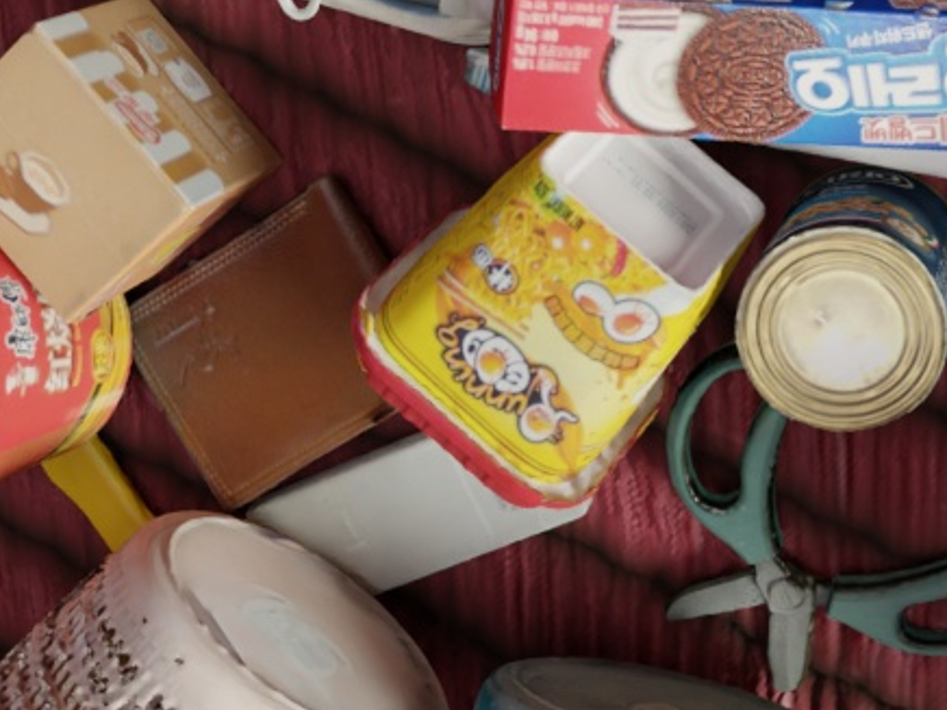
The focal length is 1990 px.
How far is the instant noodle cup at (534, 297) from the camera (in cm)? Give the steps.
Edges: (696, 145), (443, 448)
Physical size ≈ 14.7 cm
Size in the image = √((696 − 443)² + (448 − 145)²) = 395 px
Distance = focal length × physical size / size in the image = 1990 × 14.7 / 395 = 74.1 cm
